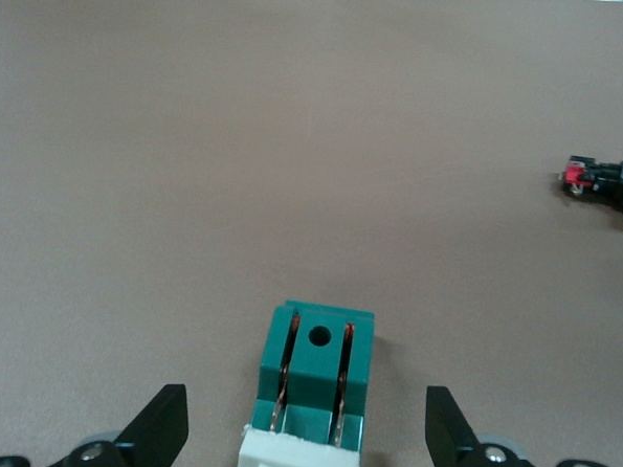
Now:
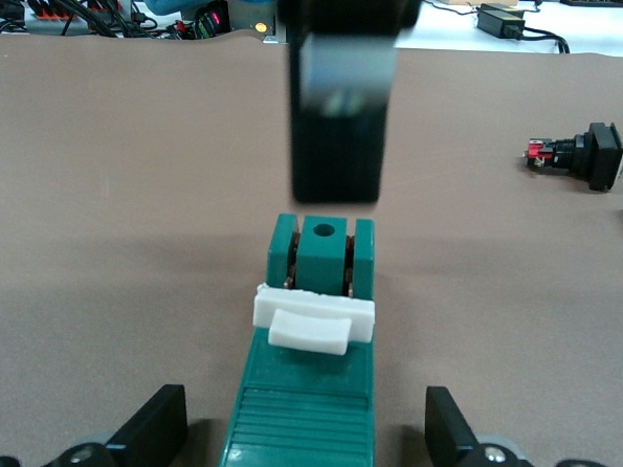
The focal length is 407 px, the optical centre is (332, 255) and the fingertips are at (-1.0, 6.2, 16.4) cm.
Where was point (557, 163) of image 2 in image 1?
[596, 191]
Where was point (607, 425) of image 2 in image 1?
out of view
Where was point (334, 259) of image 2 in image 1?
[327, 379]
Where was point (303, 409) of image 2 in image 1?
out of view
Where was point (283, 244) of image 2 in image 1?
[276, 355]
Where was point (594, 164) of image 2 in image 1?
out of view
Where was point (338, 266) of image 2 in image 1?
[331, 385]
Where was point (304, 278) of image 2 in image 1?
[296, 394]
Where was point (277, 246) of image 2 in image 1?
[270, 359]
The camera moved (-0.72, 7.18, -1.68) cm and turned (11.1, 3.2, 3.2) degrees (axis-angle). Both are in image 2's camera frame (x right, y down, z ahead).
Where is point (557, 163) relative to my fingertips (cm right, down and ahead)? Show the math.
In image 1: (596, 191)
Lens distortion: small
With the camera's turn undone = (596, 191) rotated by (-11.1, -3.2, -3.2) degrees = (560, 258)
Shift in y = 258 - 163 = 95 px
Pixels from centre = 258 - 255 = 3 px
Depth = (focal length × move down - pixels from centre × move ahead) / shift = (407 × 7.18 - 3 × (-1.68)) / 95 = (2922.26 - (-5.04)) / 95 = 2927.3 / 95 = 30.8 cm
Right of the camera ≈ 17.2 cm
Down from the camera ≈ -7.0 cm
From the fingertips = (right, down, depth) - fingertips = (17.2, -7.0, 30.8) - (-1.0, 6.2, 16.4) = (18.2, -13.2, 14.4) cm
Is that point where the fingertips would close? no
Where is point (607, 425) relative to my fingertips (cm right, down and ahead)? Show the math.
In image 1: out of view, so can't triangulate
Depth ≈ 15.3 cm
Right of the camera ≈ 10.5 cm
Down from the camera ≈ 6.5 cm
From the fingertips = (right, down, depth) - fingertips = (10.5, 6.5, 15.3) - (-1.0, 6.2, 16.4) = (11.5, 0.3, -1.1) cm
Is that point where the fingertips would close? no
